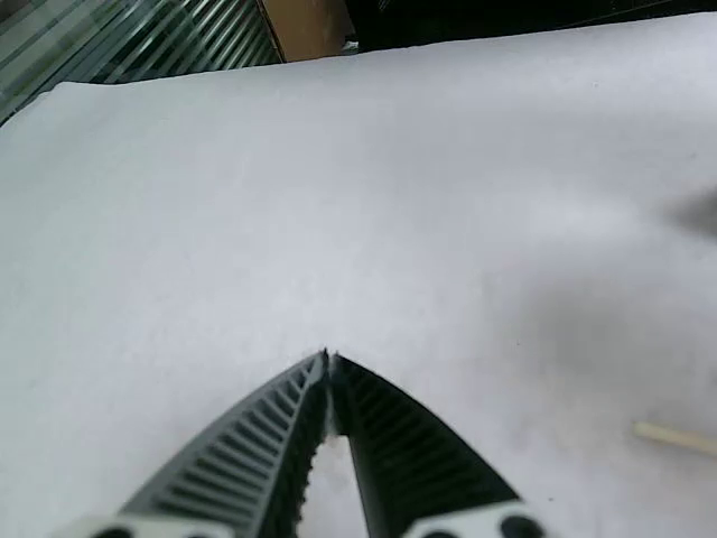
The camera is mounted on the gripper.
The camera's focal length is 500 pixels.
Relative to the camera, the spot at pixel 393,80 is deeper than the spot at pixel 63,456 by 15.9 centimetres.
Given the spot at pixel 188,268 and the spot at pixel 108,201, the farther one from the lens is the spot at pixel 108,201.
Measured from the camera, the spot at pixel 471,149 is 32.1 centimetres away.
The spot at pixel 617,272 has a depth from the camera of 23.7 centimetres.
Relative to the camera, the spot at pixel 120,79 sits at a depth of 71.7 centimetres.
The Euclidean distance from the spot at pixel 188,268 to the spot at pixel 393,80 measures 21.8 centimetres.
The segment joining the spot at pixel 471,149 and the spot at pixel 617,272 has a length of 12.5 centimetres.
